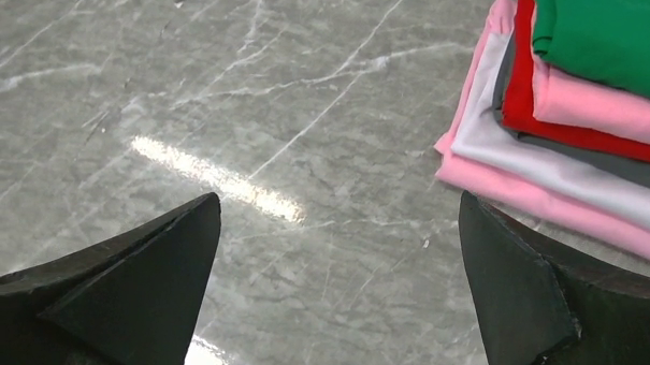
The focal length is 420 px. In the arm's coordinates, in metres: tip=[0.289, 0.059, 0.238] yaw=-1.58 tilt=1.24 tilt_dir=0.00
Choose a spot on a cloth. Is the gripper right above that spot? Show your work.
Cloth: pixel (612, 19)
Going straight down, the gripper lands at: (357, 268)
Offset right in the picture ≈ 0.179 m
Offset up in the picture ≈ 0.150 m
Picture right, in the arm's axes = (cos(yaw), sin(yaw)) = (cos(-1.58), sin(-1.58)) = (-0.009, -1.000)
Picture up, in the arm's axes = (-sin(yaw), cos(yaw)) = (1.000, -0.009)
Move = offset right × picture right + offset up × picture up = 0.179 × (-0.009, -1.000) + 0.150 × (1.000, -0.009) = (0.148, -0.180) m
Target = tip + move = (0.289, 0.059) + (0.148, -0.180) = (0.437, -0.121) m
Distance to move = √(0.148² + (-0.180)²) = 0.233 m
Lined up (within 0.02 m)? 0.233 ≥ 0.02, so no
